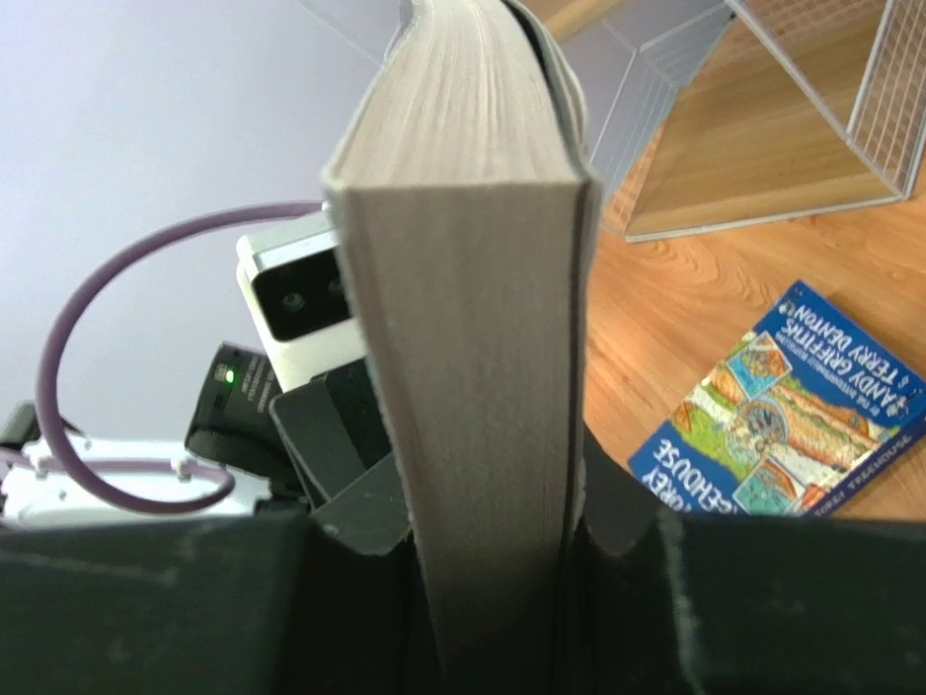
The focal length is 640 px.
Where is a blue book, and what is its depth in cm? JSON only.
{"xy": [810, 410], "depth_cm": 41.6}
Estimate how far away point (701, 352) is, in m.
0.550
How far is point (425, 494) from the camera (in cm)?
6.3
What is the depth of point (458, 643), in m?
0.074
